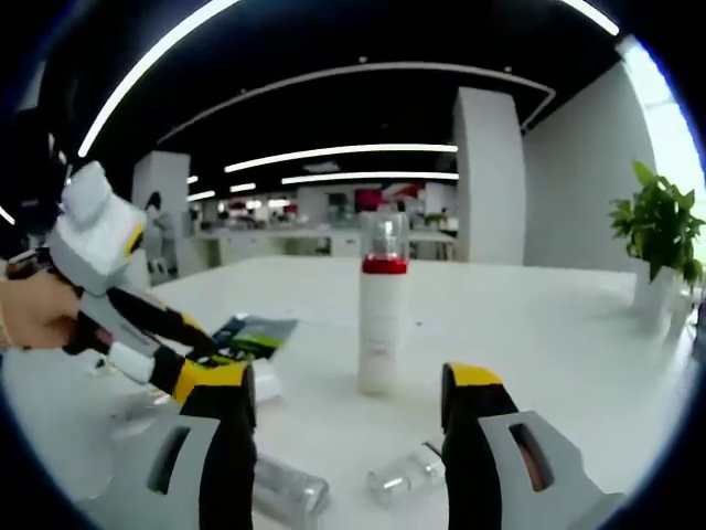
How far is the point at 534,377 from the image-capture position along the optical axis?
186 mm

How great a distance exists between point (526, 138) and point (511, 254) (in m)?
2.202

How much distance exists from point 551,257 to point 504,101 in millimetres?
2067

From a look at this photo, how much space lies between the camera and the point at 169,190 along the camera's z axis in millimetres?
3202

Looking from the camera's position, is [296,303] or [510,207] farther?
[510,207]

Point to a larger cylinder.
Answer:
(286,488)

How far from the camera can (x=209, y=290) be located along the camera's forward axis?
1.753 ft

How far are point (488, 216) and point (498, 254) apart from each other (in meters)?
0.416

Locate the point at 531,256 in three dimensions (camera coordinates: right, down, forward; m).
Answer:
(2.702, -0.113, 2.733)

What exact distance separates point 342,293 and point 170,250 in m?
4.098

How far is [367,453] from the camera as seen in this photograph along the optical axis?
0.135 m

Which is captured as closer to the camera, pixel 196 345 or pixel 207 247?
pixel 196 345

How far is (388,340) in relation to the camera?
7.31 inches

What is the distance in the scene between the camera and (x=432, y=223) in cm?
382.2

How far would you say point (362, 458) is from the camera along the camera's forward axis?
0.130 meters

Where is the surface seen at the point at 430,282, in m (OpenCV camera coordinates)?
(0.222, 0.049, 0.618)

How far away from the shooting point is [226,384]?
79 mm

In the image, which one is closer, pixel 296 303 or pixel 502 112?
pixel 296 303
